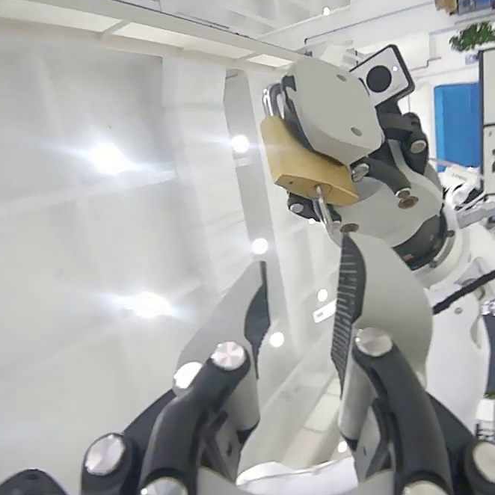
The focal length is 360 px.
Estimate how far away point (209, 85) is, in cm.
436.5
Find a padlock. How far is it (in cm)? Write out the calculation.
Location: (305, 167)
Endpoints: (287, 191), (315, 153)
Apparent size = sqrt((315 - 287)**2 + (191 - 153)**2) = 47 px
Actual size ~ 2.1 cm
Depth = focal length * actual size / apparent size = 360 * 2.1 / 47 = 16.1 cm
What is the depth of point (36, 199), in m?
3.116
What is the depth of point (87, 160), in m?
3.454
